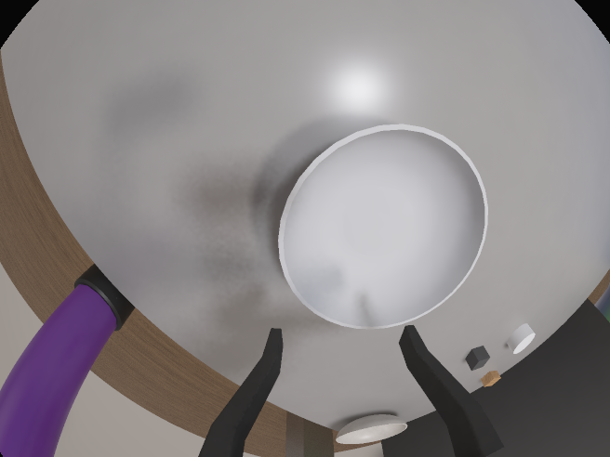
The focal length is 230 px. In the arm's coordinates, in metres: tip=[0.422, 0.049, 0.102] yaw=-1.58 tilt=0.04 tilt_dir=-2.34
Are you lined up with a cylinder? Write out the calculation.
Cylinder: at (521, 338)
Spot straight below the gripper: (333, 277)
Offset right in the image ≈ 0.352 m
Offset up in the image ≈ -0.149 m
Image right, in the arm's axes = (cos(yaw), sin(yaw)) = (cos(-1.58), sin(-1.58)) = (-0.009, -1.000)
Image up, in the arm's axes = (-sin(yaw), cos(yaw)) = (1.000, -0.009)
Move = offset right × image right + offset up × image up = 0.352 × (-0.009, -1.000) + (-0.149) × (1.000, -0.009) = (-0.152, -0.351) m
New position = tip + move = (0.422, 0.049) + (-0.152, -0.351) = (0.270, -0.302) m
Distance to move = √((-0.152)² + (-0.351)²) = 0.382 m
Lined up (within 0.02 m)? 0.382 ≥ 0.02, so no
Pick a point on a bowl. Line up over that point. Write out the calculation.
Bowl: at (383, 227)
Spot straight below the gripper: (333, 277)
Offset right in the image ≈ 0.039 m
Offset up in the image ≈ 0.039 m
Image right, in the arm's axes = (cos(yaw), sin(yaw)) = (cos(-1.58), sin(-1.58)) = (-0.009, -1.000)
Image up, in the arm's axes = (-sin(yaw), cos(yaw)) = (1.000, -0.009)
Move = offset right × image right + offset up × image up = 0.039 × (-0.009, -1.000) + 0.039 × (1.000, -0.009) = (0.039, -0.039) m
New position = tip + move = (0.422, 0.049) + (0.039, -0.039) = (0.461, 0.010) m
Distance to move = √(0.039² + (-0.039)²) = 0.055 m
Already lined up (within 0.02 m)? 0.055 ≥ 0.02, so no
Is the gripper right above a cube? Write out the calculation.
Cube: at (477, 358)
Spot straight below the gripper: (333, 277)
Offset right in the image ≈ 0.246 m
Offset up in the image ≈ -0.166 m
Image right, in the arm's axes = (cos(yaw), sin(yaw)) = (cos(-1.58), sin(-1.58)) = (-0.009, -1.000)
Image up, in the arm's axes = (-sin(yaw), cos(yaw)) = (1.000, -0.009)
Move = offset right × image right + offset up × image up = 0.246 × (-0.009, -1.000) + (-0.166) × (1.000, -0.009) = (-0.168, -0.245) m
New position = tip + move = (0.422, 0.049) + (-0.168, -0.245) = (0.254, -0.196) m
Distance to move = √((-0.168)² + (-0.245)²) = 0.297 m
Lined up (within 0.02 m)? 0.297 ≥ 0.02, so no
